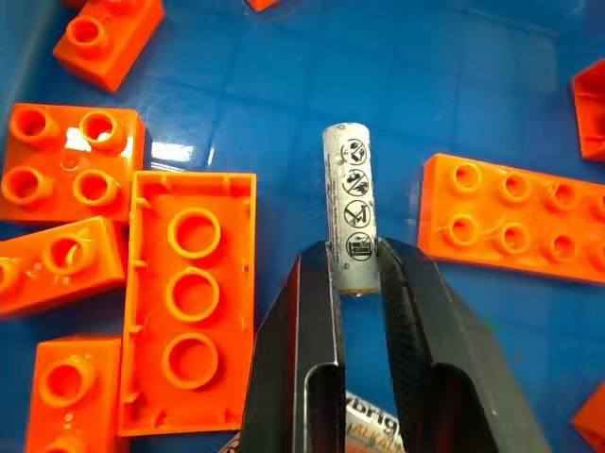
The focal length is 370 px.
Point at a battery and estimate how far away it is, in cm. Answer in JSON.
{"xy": [350, 184], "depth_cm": 10.6}
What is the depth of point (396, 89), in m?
0.138
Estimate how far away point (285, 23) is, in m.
0.135
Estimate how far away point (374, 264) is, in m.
0.100
